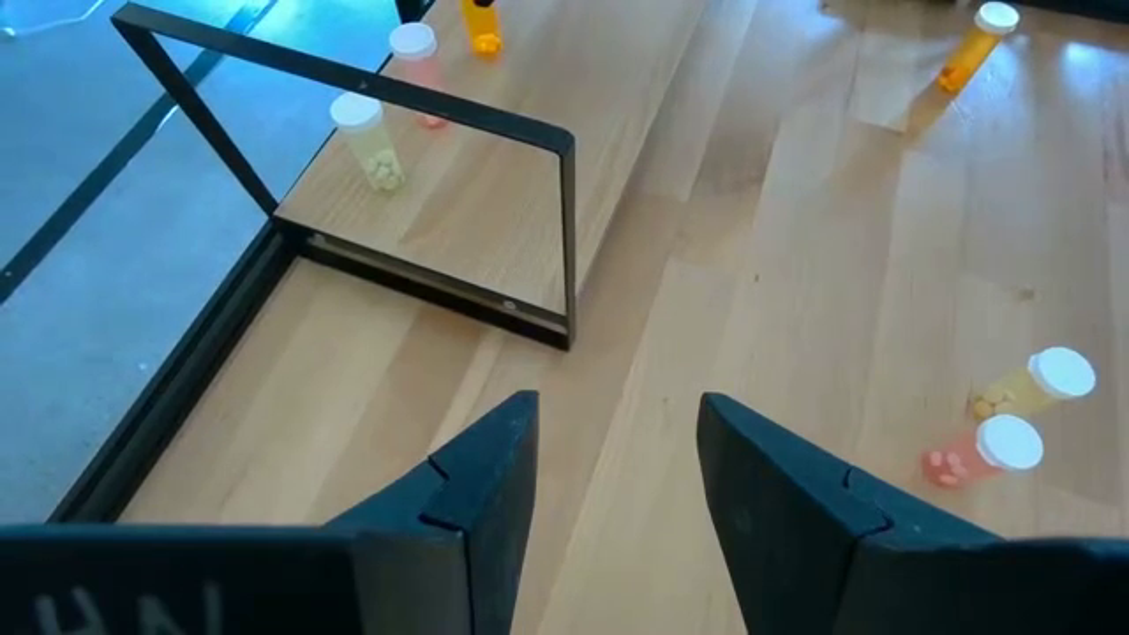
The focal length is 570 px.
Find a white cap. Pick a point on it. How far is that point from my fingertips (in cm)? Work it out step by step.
Where the fingertips would meet: pixel (621, 421), depth: about 11.0 cm
White cap: pixel (1009, 443), depth: about 27.9 cm
Ahead = object depth - fingertip depth = 27.9 - 11.0 = 16.9 cm
Right of the fingertips: about 20.8 cm
Down from the fingertips: about 4.1 cm
Total distance = sqrt(ahead^2 + right^2 + down^2) = sqrt(16.9^2 + 20.8^2 + 4.1^2) = 27.1 cm
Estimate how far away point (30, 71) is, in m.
1.624
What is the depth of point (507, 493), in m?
0.075
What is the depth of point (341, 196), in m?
0.360
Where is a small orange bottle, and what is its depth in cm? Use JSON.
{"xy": [978, 52], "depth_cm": 42.9}
